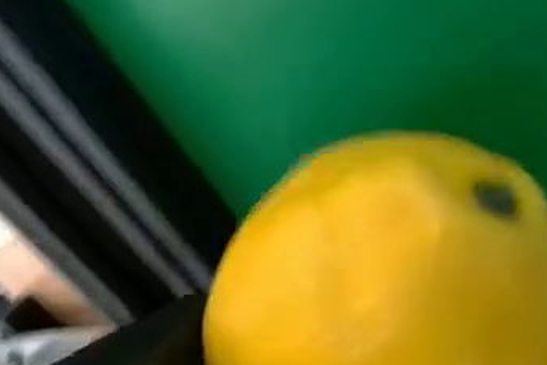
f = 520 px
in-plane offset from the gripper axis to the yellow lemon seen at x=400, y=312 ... 0.2 cm right; 2.0 cm up
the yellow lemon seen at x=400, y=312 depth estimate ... 7.1 cm
